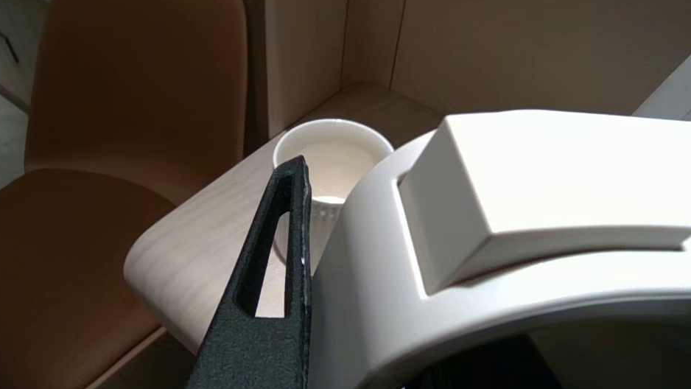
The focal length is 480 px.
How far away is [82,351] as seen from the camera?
24.91 inches

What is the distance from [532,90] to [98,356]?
2.123 ft

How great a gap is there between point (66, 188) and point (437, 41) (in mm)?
681

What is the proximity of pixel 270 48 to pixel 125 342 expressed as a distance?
1.506 feet

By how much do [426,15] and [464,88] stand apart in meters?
0.098

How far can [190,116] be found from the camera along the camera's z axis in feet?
2.498

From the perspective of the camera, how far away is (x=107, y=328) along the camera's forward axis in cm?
65.8

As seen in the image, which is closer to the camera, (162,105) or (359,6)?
(359,6)

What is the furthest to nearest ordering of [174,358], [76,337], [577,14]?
[174,358] > [76,337] > [577,14]

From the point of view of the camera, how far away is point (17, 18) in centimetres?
123.4

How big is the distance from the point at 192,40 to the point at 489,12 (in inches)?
16.24

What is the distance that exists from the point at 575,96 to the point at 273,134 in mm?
333

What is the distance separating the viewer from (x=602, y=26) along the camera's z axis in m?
0.458

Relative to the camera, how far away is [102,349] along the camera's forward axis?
2.097ft

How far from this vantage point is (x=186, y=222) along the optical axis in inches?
17.53

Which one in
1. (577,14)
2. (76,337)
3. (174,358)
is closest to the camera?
(577,14)

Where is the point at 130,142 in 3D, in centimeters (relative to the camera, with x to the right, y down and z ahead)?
(-38.5, -9.4, 82.9)

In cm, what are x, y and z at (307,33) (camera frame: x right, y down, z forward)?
(-4.3, -18.2, 53.5)

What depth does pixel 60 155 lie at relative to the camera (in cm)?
85.6

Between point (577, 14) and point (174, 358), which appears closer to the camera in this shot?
point (577, 14)

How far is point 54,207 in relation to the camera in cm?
79.3

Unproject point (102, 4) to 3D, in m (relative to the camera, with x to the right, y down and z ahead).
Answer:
(-0.370, -0.290, 0.697)

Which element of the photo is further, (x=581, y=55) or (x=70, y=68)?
(x=70, y=68)
